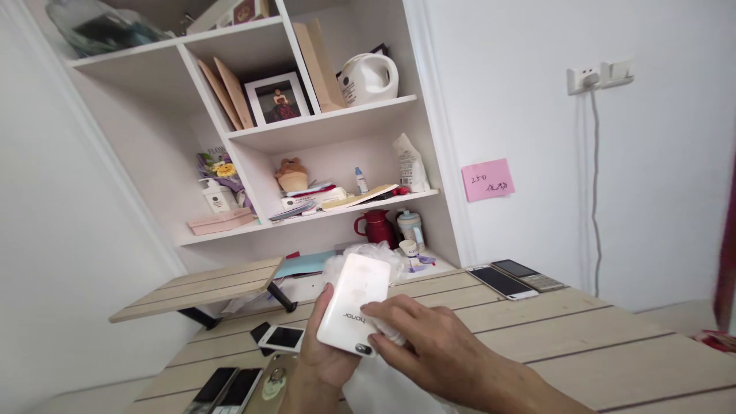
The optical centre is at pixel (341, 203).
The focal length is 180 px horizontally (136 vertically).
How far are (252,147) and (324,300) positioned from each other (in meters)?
0.760

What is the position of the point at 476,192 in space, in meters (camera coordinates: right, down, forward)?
(0.400, -0.045, 0.541)

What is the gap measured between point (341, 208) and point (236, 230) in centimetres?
37.1

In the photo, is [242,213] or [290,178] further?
[290,178]

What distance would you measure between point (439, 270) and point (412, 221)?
0.247 m

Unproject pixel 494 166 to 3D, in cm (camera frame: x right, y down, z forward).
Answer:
(44.3, -14.4, 53.0)

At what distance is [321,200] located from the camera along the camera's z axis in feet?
2.436

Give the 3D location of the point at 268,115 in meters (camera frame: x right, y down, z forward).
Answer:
(-0.234, -0.372, 0.579)

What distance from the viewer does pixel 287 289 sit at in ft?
2.291

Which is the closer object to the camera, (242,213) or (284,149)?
(242,213)

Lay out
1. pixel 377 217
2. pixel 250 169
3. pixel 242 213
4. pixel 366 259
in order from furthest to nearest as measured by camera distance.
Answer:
pixel 377 217, pixel 242 213, pixel 250 169, pixel 366 259

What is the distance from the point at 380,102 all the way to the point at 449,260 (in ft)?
2.362

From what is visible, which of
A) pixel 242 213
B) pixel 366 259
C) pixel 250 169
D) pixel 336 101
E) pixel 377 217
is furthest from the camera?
pixel 377 217

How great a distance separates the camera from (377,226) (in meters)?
0.833

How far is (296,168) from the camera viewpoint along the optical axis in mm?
805

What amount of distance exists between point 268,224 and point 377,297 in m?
0.427

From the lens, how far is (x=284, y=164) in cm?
82.2

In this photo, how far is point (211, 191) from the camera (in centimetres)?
74.5

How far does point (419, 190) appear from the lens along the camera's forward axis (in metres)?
0.574

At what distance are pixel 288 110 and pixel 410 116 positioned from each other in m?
0.386

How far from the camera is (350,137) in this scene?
2.655ft

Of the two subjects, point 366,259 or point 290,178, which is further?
point 290,178

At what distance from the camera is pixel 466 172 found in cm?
52.4
